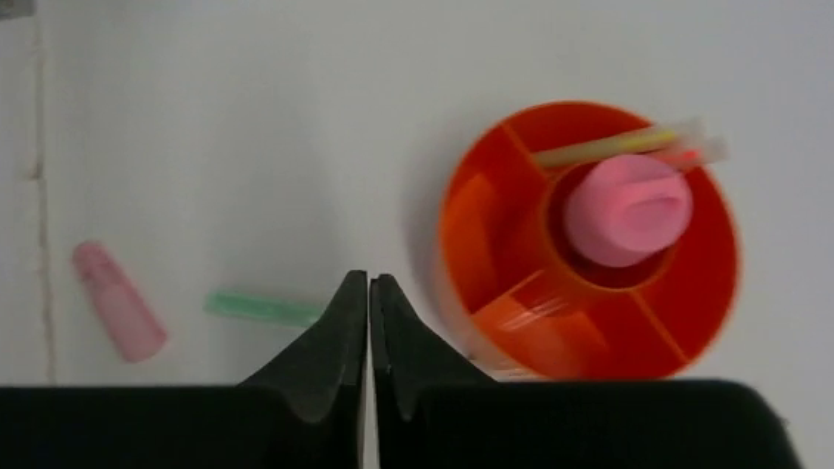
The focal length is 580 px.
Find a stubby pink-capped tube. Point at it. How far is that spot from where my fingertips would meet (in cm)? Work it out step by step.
Where the fingertips would meet: at (367, 290), depth ≈ 14.9 cm
Stubby pink-capped tube: at (136, 332), depth ≈ 34.7 cm
Ahead = object depth - fingertip depth = 34.7 - 14.9 = 19.8 cm
Right of the fingertips ≈ -14.3 cm
Down from the fingertips ≈ 5.4 cm
Total distance = √(ahead² + right² + down²) = √(19.8² + (-14.3)² + 5.4²) = 25.0 cm
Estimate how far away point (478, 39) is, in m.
0.424
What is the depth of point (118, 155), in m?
0.389
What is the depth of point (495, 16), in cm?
43.0
